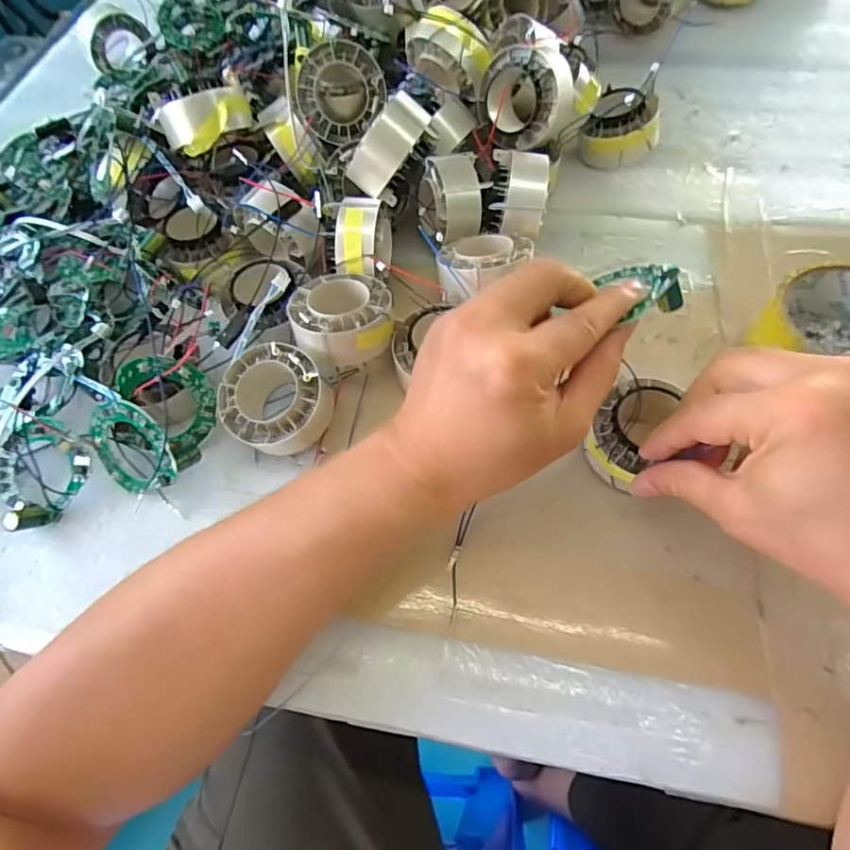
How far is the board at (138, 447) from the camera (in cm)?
33.3
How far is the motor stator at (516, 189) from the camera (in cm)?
40.4
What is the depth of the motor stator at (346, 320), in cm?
36.1
